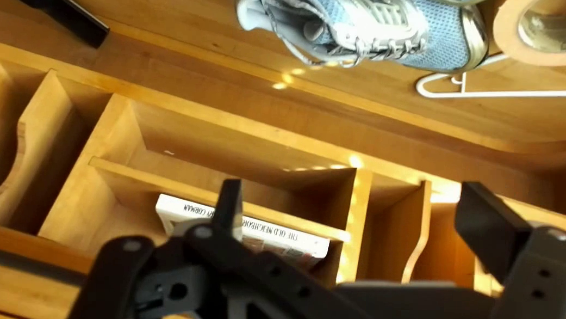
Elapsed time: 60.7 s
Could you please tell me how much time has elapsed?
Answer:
The elapsed time is 60.7 s.
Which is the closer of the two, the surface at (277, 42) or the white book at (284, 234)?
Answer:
The white book at (284, 234) sits closer.
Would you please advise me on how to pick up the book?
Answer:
Grip it gently by its spine.
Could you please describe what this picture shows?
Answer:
A dark gripper is positioned over a wooden organiser with compartments, one holding a white book, while a blue and white sneaker, a white hanger and a roll of tape lie nearby on a wooden surface.
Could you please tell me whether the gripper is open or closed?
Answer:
The gripper is open.
